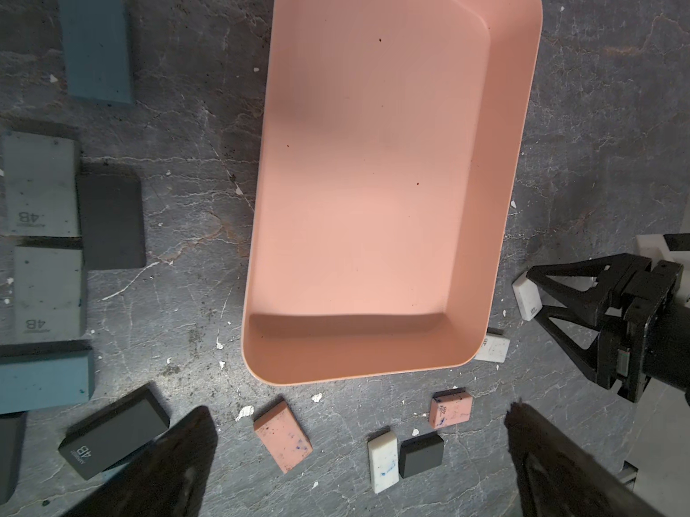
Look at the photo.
From what the wrist cam shows, up or down to be dead-on the white eraser at [382, 445]? Answer: Move the hand down.
In order to align with the blue eraser at [25, 382], should the arm translate left or right? Answer: The blue eraser at [25, 382]? left.
How far in front of the end effector tip, along its axis, is the white eraser at [382, 445]? (Unit: mm) Answer: 96 mm along the approach axis.
For alignment with the black eraser at [129, 423], what lateral step should the arm take? (Unit: mm) Answer: Just about 131 mm left.
